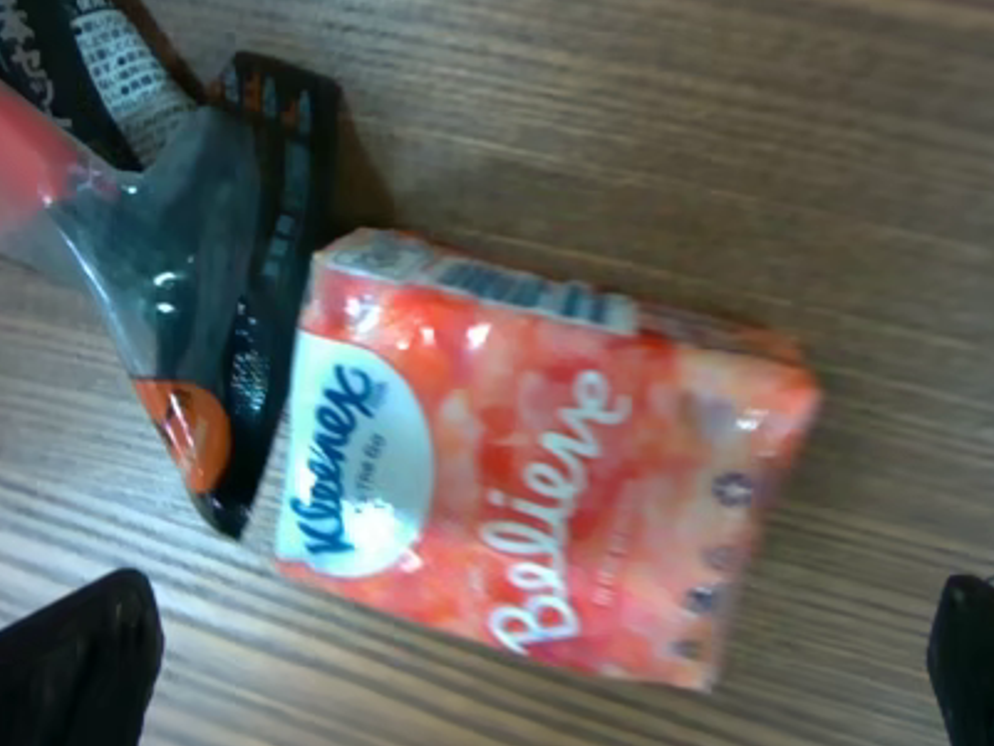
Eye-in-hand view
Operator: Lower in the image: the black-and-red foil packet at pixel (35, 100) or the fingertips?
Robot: The fingertips.
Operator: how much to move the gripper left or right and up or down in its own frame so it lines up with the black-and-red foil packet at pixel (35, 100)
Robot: 7.8 centimetres to the left, 5.1 centimetres up.
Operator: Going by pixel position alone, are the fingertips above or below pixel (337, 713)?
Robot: Above.
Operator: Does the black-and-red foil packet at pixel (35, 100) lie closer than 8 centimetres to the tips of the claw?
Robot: No.
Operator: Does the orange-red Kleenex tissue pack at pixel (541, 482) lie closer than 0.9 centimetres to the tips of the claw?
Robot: No.
